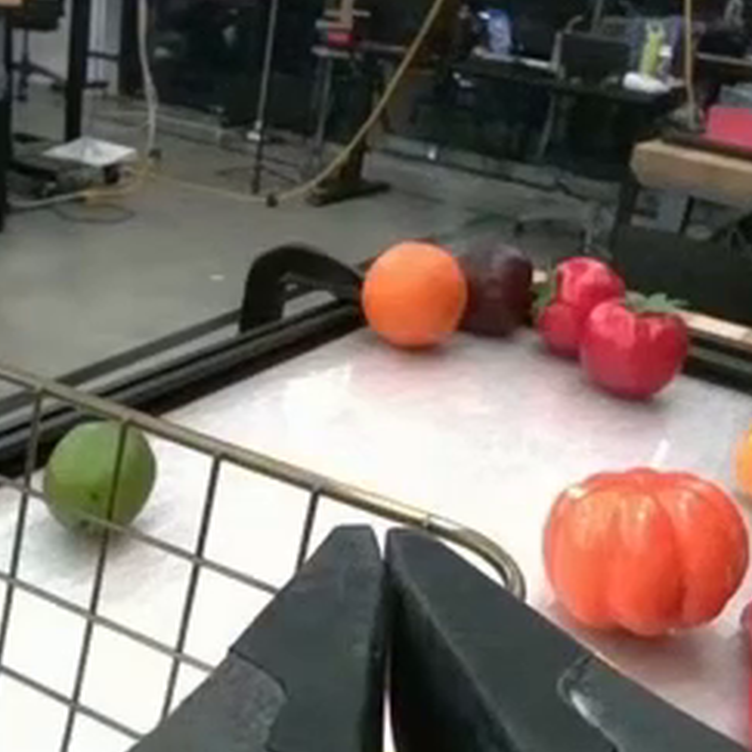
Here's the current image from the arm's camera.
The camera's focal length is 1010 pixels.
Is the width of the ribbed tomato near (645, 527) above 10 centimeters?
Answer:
no
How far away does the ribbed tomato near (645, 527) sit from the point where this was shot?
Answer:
I'd say 38.3 centimeters.
